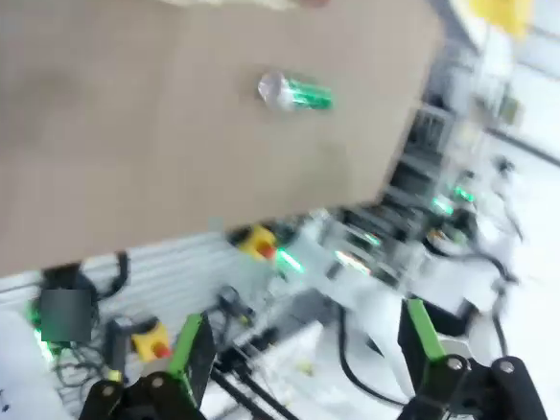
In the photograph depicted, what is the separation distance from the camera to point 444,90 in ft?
10.643

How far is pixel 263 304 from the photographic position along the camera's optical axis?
108.0cm

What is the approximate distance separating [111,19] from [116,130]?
5.10 inches

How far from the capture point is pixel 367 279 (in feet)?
3.009

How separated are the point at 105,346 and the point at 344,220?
2.586 meters

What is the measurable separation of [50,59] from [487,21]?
4.168 ft

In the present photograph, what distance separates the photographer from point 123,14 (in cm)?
30.3

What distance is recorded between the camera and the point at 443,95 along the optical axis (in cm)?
329.5

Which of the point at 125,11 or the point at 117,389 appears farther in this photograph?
the point at 125,11

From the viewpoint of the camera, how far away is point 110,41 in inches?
12.20

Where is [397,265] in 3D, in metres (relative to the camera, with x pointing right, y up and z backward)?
(0.965, -0.449, -2.718)

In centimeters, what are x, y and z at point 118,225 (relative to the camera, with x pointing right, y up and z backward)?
(-21.4, -2.0, -42.6)

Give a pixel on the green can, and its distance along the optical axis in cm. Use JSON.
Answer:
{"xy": [294, 93], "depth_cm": 48.6}

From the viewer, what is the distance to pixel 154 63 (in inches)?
14.25

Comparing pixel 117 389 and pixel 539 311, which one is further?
pixel 539 311

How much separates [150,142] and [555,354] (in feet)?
15.340

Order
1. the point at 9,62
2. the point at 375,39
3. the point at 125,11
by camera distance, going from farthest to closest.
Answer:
the point at 375,39 > the point at 125,11 > the point at 9,62

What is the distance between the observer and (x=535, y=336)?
123.94 inches
